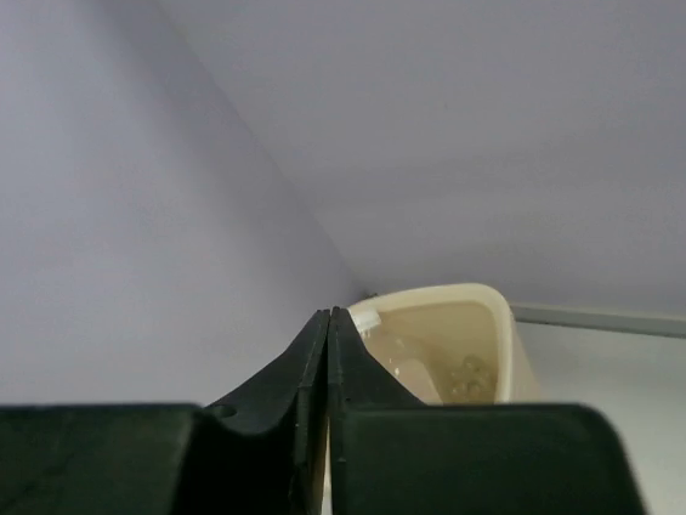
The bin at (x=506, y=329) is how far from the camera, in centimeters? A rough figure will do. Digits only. 40
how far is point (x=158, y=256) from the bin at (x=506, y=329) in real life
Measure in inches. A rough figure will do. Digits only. 19
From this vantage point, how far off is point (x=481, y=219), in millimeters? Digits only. 671
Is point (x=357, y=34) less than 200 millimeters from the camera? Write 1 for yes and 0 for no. 0
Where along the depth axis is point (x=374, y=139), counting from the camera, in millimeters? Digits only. 660
